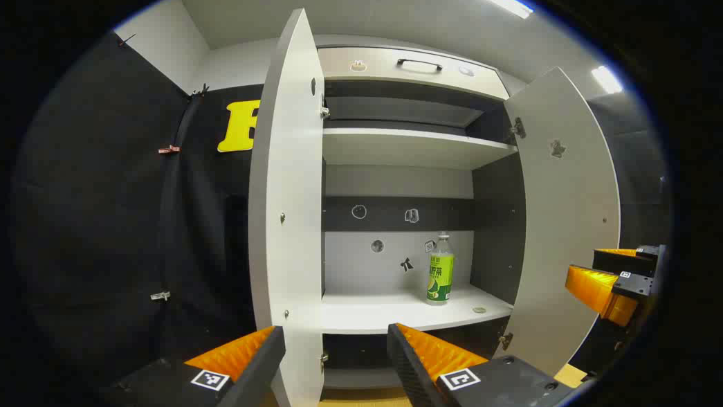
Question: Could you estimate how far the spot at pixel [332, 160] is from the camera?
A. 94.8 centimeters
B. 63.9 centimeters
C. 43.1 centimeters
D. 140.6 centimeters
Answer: B

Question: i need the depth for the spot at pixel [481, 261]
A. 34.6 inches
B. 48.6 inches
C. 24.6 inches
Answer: C

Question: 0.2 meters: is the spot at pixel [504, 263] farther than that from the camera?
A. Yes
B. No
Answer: A

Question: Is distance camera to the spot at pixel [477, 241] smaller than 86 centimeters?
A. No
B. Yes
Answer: B

